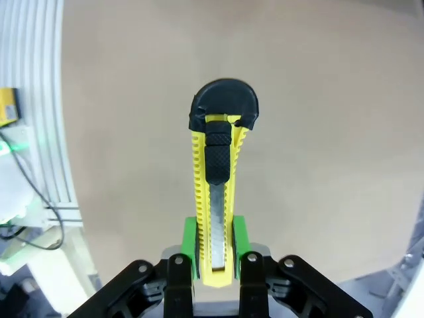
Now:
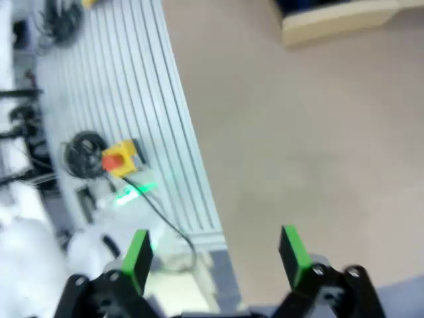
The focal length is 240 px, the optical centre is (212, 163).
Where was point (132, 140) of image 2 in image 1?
[12, 89]
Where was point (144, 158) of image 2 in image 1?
[20, 111]
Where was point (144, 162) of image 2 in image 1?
[20, 116]
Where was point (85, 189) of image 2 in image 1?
out of view
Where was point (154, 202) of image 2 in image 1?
[24, 164]
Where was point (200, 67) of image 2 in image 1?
[83, 4]
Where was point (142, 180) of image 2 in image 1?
[15, 137]
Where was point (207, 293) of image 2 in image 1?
[82, 275]
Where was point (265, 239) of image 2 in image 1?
[124, 221]
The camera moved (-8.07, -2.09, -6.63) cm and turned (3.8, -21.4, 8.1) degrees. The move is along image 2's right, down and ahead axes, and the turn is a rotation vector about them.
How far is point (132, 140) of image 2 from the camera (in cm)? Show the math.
Match in image 1: (12, 89)
Lens distortion: too large to triangulate
Estimated depth ~ 59.9 cm
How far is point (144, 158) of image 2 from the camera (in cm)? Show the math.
Match in image 1: (20, 111)
Lens distortion: too large to triangulate
Estimated depth ~ 60.0 cm
